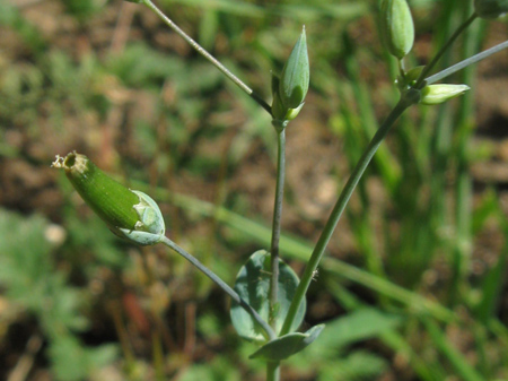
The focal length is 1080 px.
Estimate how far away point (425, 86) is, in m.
0.130
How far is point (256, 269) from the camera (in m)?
0.153
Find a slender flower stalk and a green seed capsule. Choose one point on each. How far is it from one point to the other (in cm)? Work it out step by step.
Slender flower stalk: pixel (341, 208), depth ~ 13.2 cm
Green seed capsule: pixel (114, 200), depth ~ 12.7 cm
Offset across the image ~ 2.7 cm
Depth offset = 13.2 - 12.7 = 0.5 cm
Straight-line distance = sqrt(offset across the image**2 + depth offset**2) = sqrt(2.7**2 + 0.5**2) = 2.7 cm
